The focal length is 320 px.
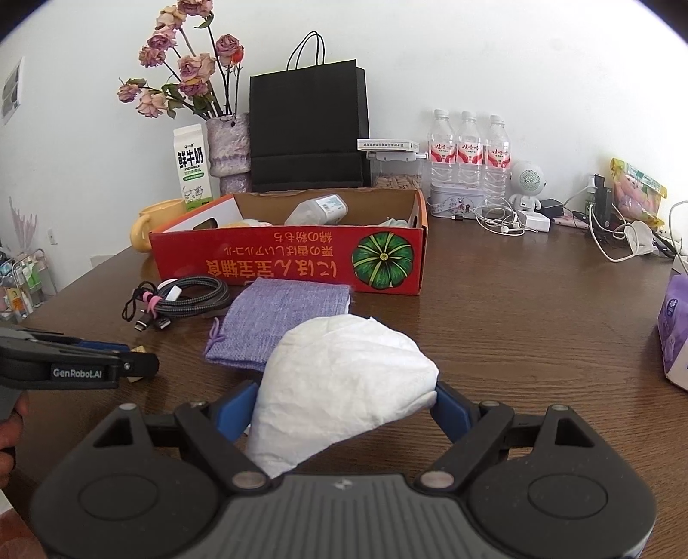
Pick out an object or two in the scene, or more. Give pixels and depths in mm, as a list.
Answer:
- white pouch [339, 382]: 117 mm

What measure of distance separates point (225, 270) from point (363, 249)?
15.7 centimetres

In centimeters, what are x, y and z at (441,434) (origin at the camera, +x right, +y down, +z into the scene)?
(5.7, 7.3, 17.3)

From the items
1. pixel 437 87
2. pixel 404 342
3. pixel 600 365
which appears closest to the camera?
pixel 404 342

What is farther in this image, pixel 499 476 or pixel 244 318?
pixel 244 318

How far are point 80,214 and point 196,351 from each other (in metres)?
1.331

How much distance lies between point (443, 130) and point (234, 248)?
536 mm

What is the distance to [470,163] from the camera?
0.592 m

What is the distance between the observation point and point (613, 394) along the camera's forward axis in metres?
0.176

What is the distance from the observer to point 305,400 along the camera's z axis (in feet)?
0.372

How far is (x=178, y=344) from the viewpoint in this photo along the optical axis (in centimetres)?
26.0

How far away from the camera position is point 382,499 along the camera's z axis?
50 millimetres

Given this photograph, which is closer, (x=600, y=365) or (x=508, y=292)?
(x=600, y=365)

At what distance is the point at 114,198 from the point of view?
90.2cm

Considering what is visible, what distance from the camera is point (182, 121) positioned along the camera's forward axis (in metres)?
0.721

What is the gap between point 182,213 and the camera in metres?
0.517

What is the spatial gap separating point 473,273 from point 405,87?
1.657ft

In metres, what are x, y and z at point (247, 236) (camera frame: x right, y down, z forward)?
(-0.099, -0.076, 0.312)
